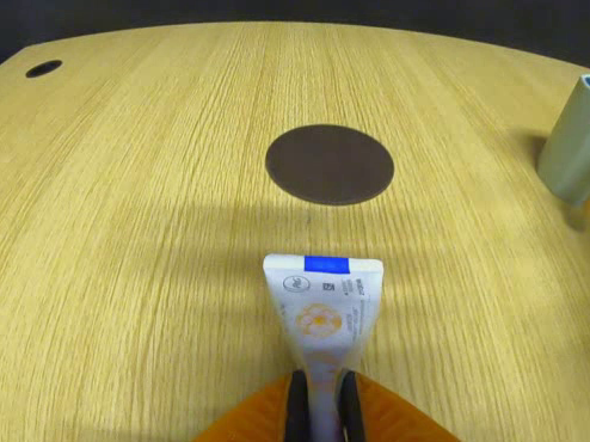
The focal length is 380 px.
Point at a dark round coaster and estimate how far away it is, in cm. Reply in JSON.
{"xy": [330, 166], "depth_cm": 25.8}
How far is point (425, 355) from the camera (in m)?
0.168
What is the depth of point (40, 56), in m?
0.409
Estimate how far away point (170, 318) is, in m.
0.171
